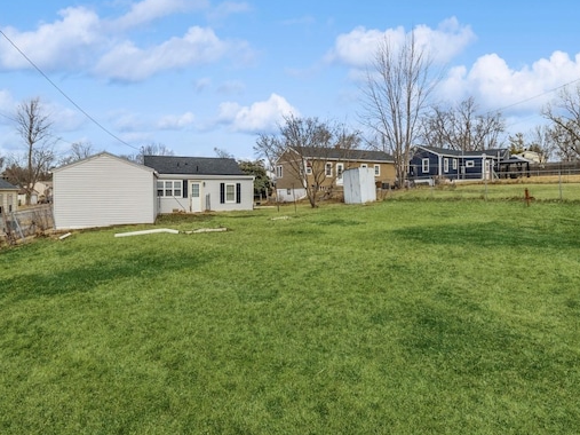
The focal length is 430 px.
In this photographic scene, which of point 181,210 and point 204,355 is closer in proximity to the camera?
point 204,355

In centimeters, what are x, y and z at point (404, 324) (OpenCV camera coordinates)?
(156, 146, 592)

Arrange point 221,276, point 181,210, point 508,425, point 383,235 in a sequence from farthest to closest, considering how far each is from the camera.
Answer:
1. point 181,210
2. point 383,235
3. point 221,276
4. point 508,425

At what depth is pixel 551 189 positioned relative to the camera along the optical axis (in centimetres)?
2292

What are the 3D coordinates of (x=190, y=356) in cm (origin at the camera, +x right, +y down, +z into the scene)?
(-123, 172, 532)

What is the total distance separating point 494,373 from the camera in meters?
4.76

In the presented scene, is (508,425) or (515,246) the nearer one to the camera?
(508,425)

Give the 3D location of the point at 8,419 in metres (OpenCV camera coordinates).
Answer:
(-2.79, 2.00, 4.24)

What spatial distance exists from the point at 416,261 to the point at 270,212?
59.0ft

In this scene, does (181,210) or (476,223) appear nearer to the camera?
(476,223)

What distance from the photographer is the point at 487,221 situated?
13746 mm

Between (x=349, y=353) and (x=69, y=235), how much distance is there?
14.2m

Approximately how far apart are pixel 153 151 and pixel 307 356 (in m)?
72.3

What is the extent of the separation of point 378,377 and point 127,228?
1627 centimetres

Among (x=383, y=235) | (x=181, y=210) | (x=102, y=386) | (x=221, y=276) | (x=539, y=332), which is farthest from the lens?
(x=181, y=210)

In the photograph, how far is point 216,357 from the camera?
526cm

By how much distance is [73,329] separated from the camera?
6.24m

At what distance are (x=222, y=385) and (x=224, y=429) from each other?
72 cm

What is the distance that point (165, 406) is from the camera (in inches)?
171

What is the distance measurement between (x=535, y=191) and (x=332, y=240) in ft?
52.5

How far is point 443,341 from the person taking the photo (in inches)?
214

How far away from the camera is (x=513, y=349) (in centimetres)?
525

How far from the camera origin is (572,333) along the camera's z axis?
5.56 metres
